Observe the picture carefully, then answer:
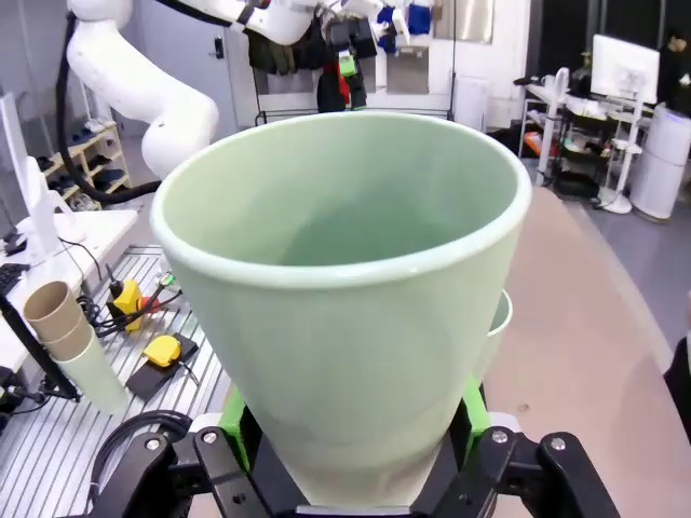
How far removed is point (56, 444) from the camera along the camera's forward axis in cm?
50.6

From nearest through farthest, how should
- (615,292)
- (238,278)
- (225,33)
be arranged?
(238,278) → (615,292) → (225,33)

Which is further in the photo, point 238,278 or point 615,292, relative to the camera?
point 615,292

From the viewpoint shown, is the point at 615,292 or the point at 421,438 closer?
the point at 421,438

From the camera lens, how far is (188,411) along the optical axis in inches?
23.08

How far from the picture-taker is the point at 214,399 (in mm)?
604

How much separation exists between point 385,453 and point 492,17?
4234mm

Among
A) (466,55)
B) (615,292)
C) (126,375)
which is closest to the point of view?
(615,292)

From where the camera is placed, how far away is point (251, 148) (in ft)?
0.344

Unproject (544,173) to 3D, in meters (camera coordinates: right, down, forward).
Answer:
(1.522, -0.782, 2.705)

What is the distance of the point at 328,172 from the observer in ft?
0.386

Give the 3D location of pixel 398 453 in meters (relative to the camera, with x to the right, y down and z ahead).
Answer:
(0.014, 0.049, 0.098)

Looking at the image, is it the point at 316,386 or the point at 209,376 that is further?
the point at 209,376

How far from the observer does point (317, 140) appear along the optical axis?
0.370 ft

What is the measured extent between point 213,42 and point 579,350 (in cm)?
374.9

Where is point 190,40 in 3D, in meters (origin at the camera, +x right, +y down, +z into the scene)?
(-1.493, -2.199, 3.003)

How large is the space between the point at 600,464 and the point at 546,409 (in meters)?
0.099

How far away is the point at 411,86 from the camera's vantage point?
3.634 meters

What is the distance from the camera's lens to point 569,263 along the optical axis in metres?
0.617

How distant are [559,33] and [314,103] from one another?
2.779 m

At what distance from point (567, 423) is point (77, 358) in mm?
665

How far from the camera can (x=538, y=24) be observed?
3128 mm

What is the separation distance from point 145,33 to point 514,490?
14.048ft
